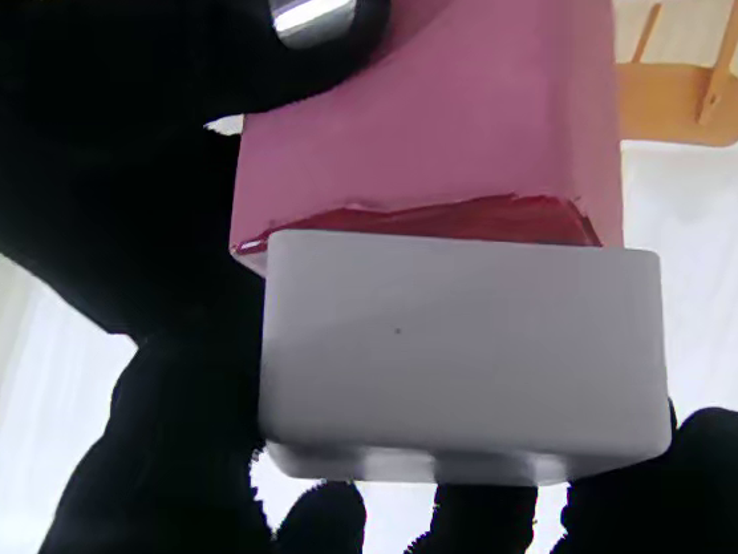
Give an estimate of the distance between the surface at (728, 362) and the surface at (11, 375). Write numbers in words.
Eighty centimetres
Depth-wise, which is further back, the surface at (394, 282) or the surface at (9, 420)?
The surface at (9, 420)
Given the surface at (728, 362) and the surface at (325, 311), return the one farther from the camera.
The surface at (728, 362)
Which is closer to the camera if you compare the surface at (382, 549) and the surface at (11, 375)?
The surface at (382, 549)
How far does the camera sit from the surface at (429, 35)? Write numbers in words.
Twelve centimetres
